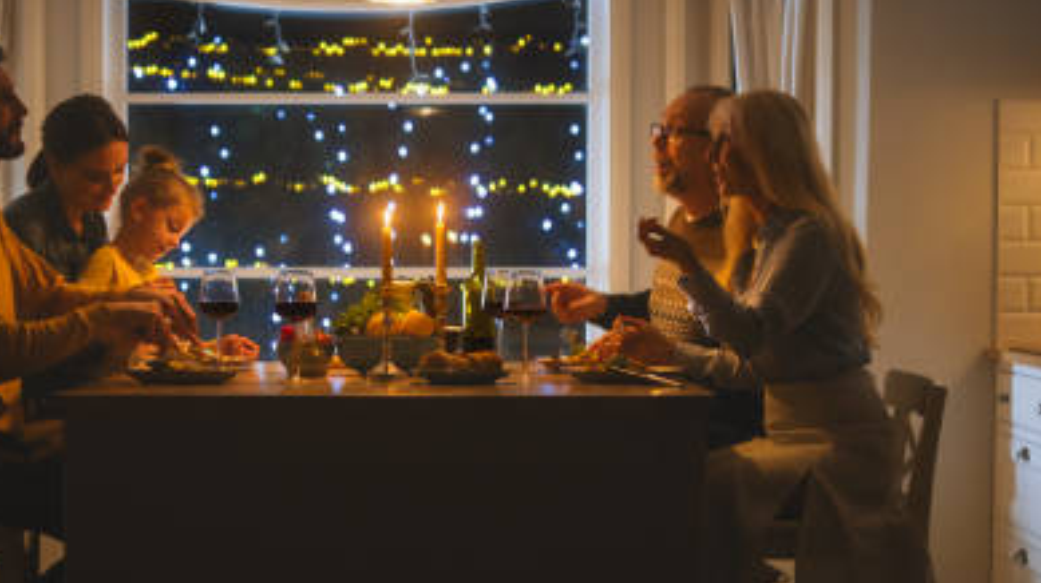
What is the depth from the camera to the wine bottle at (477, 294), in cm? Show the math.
Edge pixels: (479, 237), (478, 352)
True size parallel to the image plane ~ 23.9 cm
Size in pixels = sqrt((479 - 478)**2 + (352 - 237)**2) = 115 px
Focal length ~ 1460 px
Distance = focal length * true size / size in pixels = 1460 * 23.9 / 115 = 303.4 cm
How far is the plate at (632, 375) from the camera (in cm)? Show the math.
Edge pixels: (568, 374), (680, 379)
True size parallel to the image plane ~ 21.5 cm
Size in pixels = sqrt((680 - 568)**2 + (379 - 374)**2) = 112 px
Distance = focal length * true size / size in pixels = 1460 * 21.5 / 112 = 280.3 cm
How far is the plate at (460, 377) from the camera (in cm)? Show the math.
Edge pixels: (416, 376), (504, 376)
True size parallel to the image plane ~ 16.5 cm
Size in pixels = 504 - 416 = 88 px
Distance = focal length * true size / size in pixels = 1460 * 16.5 / 88 = 273.8 cm
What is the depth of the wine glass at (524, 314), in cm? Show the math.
Edge pixels: (537, 278), (521, 372)
True size parallel to the image plane ~ 19.0 cm
Size in pixels = sqrt((537 - 521)**2 + (372 - 278)**2) = 95 px
Distance = focal length * true size / size in pixels = 1460 * 19.0 / 95 = 292.0 cm
